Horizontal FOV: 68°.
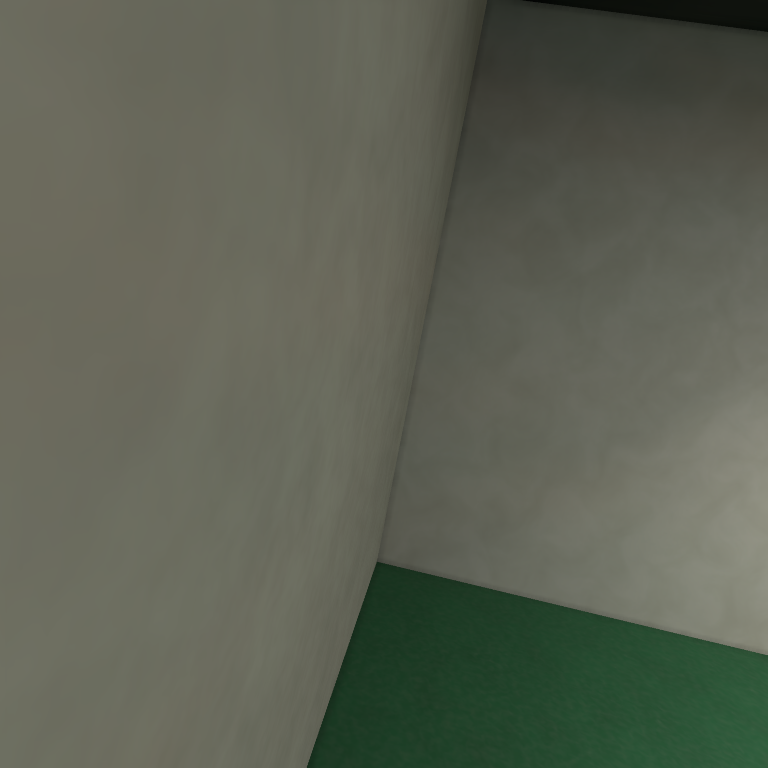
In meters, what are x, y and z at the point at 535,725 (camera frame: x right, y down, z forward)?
(0.797, 1.796, 2.994)

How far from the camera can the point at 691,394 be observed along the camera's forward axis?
4.095 meters

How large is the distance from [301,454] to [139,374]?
2.242ft

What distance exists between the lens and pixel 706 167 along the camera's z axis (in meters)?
3.916

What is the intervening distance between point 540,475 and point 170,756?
3844 millimetres

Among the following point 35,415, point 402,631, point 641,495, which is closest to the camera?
point 35,415

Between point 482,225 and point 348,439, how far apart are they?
9.440 feet

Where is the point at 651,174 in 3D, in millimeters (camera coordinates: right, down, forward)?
(1864, -1460, 3967)

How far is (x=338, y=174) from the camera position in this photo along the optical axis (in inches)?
39.15

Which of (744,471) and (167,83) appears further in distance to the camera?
(744,471)

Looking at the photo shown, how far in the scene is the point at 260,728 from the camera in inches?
51.30

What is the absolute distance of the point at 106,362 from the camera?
17.14 inches

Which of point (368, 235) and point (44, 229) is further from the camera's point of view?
point (368, 235)

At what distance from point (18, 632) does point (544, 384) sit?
409.2 centimetres

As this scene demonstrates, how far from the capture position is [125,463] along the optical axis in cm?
49.2

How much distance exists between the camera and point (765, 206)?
3.896 metres

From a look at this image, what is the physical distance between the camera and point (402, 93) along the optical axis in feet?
4.760

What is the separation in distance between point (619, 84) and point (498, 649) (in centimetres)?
387.8

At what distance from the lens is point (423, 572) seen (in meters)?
4.507

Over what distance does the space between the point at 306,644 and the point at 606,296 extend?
3.311 meters

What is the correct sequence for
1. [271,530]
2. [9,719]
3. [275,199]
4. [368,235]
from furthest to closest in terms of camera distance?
[368,235], [271,530], [275,199], [9,719]

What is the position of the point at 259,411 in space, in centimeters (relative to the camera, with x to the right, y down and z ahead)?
(-18.1, 4.0, 82.8)

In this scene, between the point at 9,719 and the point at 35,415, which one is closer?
the point at 35,415
